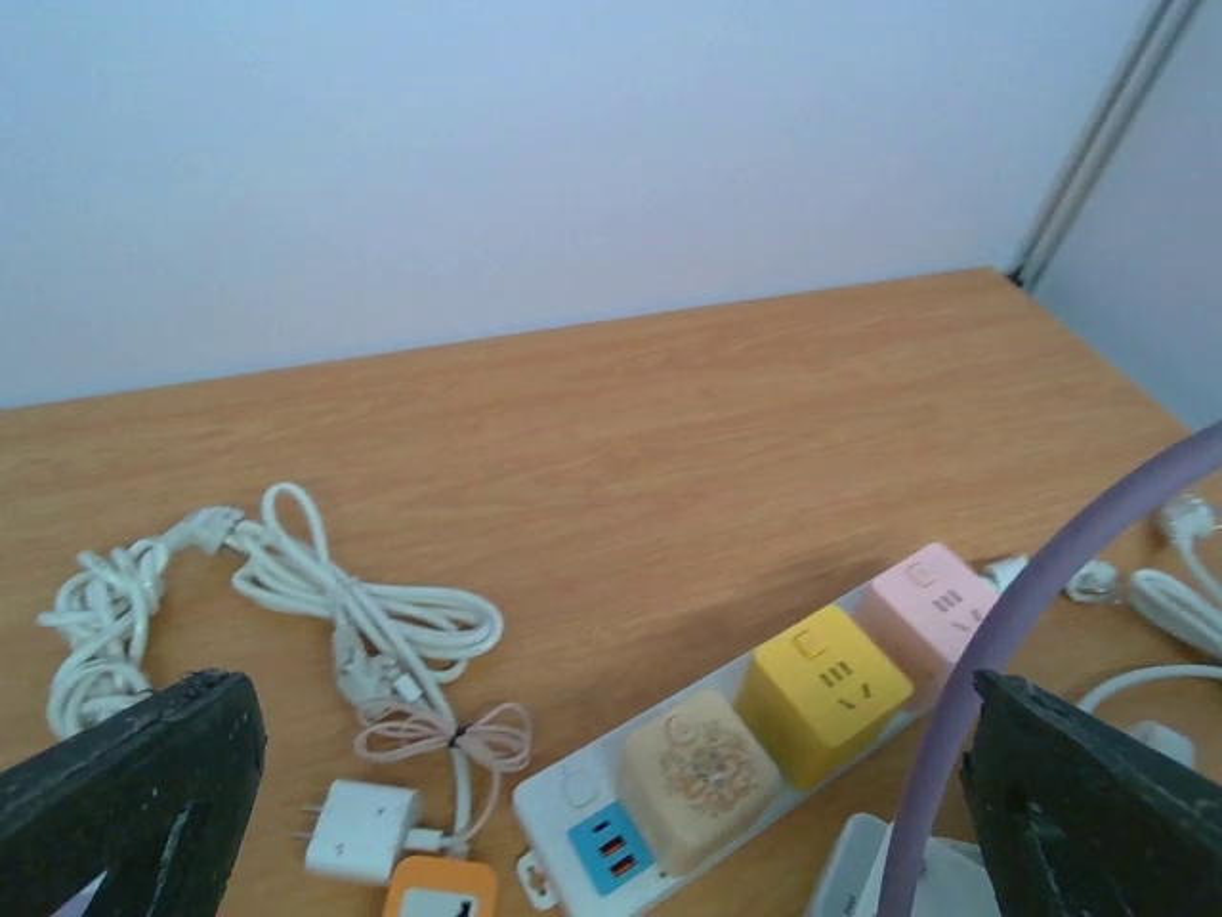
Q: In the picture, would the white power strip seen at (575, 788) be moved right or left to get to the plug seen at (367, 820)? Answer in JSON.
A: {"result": "left"}
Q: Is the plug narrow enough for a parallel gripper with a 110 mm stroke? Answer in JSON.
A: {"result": true}
